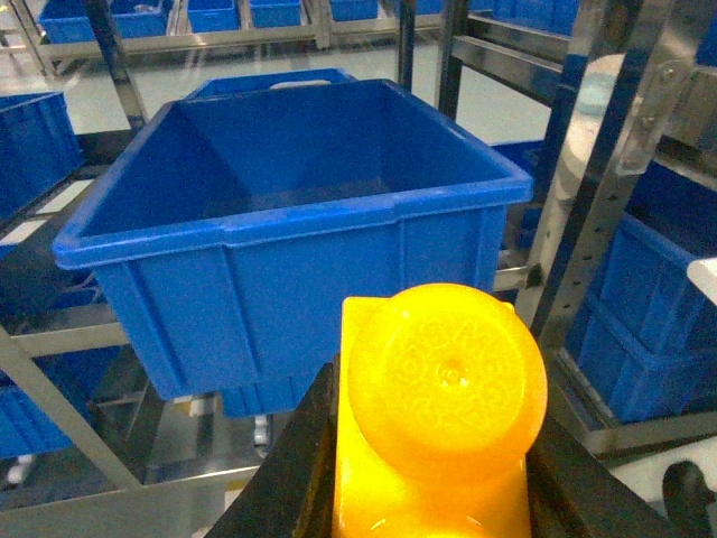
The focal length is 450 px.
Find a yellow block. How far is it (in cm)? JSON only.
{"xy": [439, 415], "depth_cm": 6.2}
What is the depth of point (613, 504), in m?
0.061
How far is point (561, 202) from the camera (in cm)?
53.0
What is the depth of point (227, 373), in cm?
40.5
